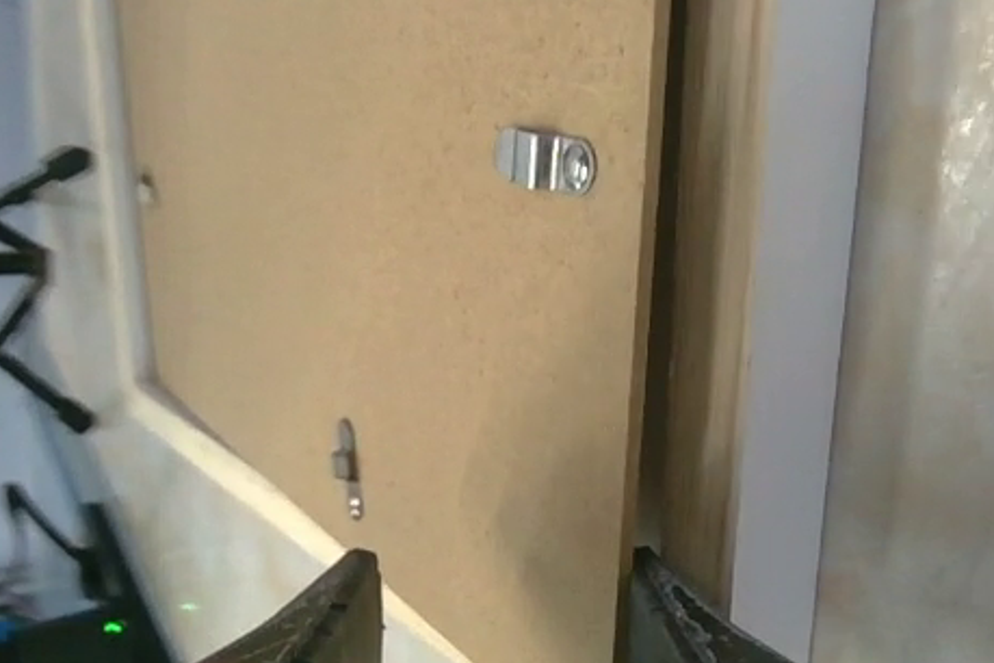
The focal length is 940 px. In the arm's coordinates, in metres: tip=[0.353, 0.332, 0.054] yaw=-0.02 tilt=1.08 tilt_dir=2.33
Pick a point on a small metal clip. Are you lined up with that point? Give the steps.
Small metal clip: at (345, 453)
Going straight down, the gripper lands at: (574, 549)
Gap right in the image ~ -0.098 m
Gap up in the image ~ -0.001 m
Image right, in the arm's axes = (cos(yaw), sin(yaw)) = (cos(-0.02), sin(-0.02)) = (1.000, -0.020)
Image up, in the arm's axes = (-sin(yaw), cos(yaw)) = (0.020, 1.000)
Move = gap right * image right + gap up * image up = -0.098 * (1.000, -0.020) + (-0.001) * (0.020, 1.000) = (-0.098, 0.001) m
Target = tip + move = (0.353, 0.332) + (-0.098, 0.001) = (0.255, 0.333) m
Distance to move = sqrt((-0.098)**2 + 0.001**2) = 0.098 m
Lined up (within 0.02 m)? 0.098 >= 0.02, so no
